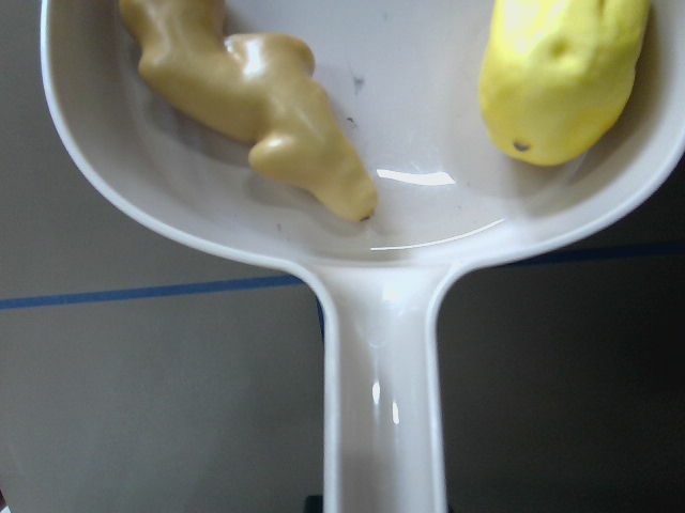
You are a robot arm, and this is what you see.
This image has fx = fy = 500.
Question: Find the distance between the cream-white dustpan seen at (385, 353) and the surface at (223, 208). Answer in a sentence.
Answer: Measured in 3D, the distance from the cream-white dustpan seen at (385, 353) to the surface at (223, 208) is 95 mm.

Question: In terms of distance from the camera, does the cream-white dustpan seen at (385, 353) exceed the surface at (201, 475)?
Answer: Nope.

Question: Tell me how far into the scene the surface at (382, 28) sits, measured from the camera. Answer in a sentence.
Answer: The depth of the surface at (382, 28) is 203 mm.

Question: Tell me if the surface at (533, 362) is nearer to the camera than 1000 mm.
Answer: Yep.

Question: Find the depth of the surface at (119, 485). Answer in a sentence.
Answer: Relative to the camera, the surface at (119, 485) sits at a depth of 543 mm.

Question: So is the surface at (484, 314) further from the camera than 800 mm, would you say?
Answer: Nope.

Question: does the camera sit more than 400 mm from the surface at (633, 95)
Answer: Nope.

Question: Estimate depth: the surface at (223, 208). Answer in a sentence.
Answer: Along the camera's viewing axis, the surface at (223, 208) is 194 mm out.

